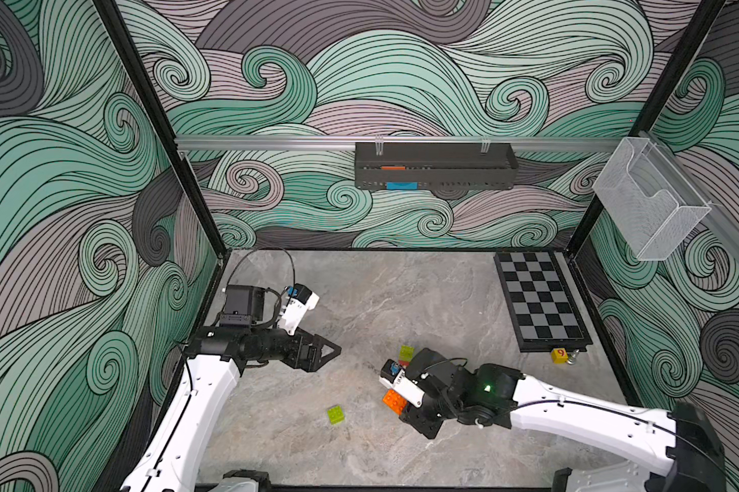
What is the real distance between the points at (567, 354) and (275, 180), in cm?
93.7
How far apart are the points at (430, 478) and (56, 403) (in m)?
0.72
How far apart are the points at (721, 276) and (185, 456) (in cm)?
98.1
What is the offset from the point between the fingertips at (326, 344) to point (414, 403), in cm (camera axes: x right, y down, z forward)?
17.0, 8.7, -10.1
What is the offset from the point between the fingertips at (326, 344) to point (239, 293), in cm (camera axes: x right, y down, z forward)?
-11.8, -11.2, -15.7
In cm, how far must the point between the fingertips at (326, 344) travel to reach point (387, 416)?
26.2
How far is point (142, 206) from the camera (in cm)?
87.6
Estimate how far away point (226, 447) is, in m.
0.83
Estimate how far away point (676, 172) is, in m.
0.81
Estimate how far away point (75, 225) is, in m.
0.68
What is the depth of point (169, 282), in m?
0.99
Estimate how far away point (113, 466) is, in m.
0.78
